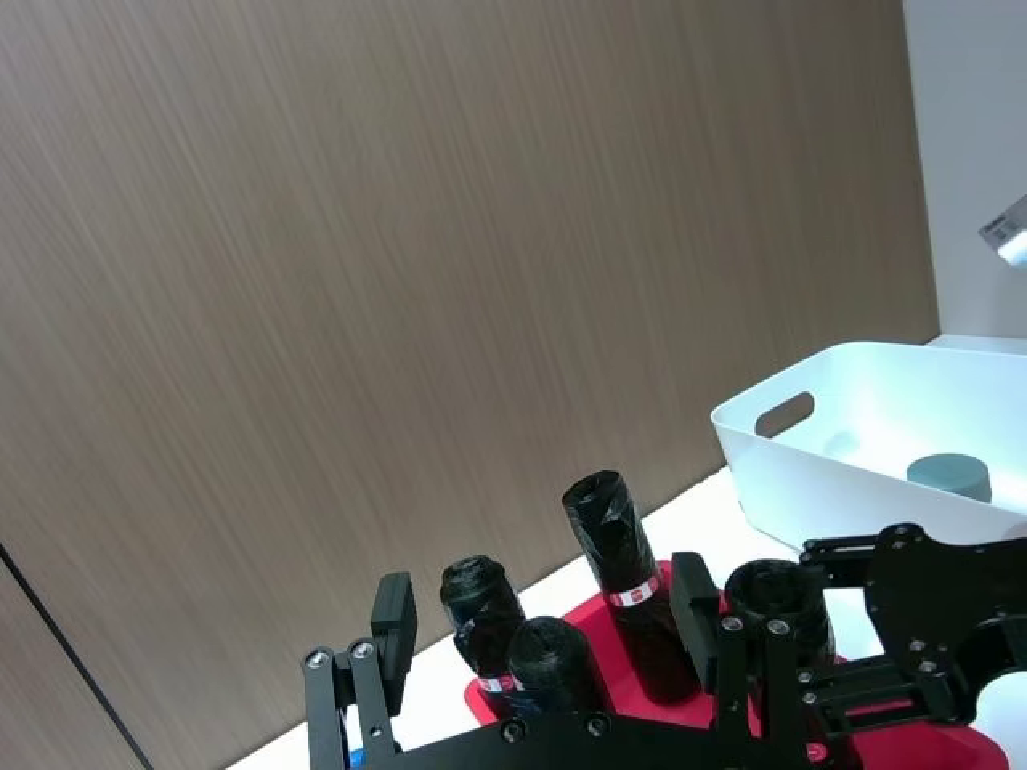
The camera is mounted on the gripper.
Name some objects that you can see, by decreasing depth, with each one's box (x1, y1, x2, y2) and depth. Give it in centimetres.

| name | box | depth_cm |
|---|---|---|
| white plastic bin | [711, 342, 1027, 549] | 62.0 |
| black cylindrical bottle | [562, 470, 700, 704] | 39.5 |
| black cylindrical bottle | [440, 555, 525, 717] | 35.9 |
| black cylindrical bottle | [725, 560, 863, 770] | 27.8 |
| black cylindrical bottle | [509, 616, 608, 715] | 27.5 |

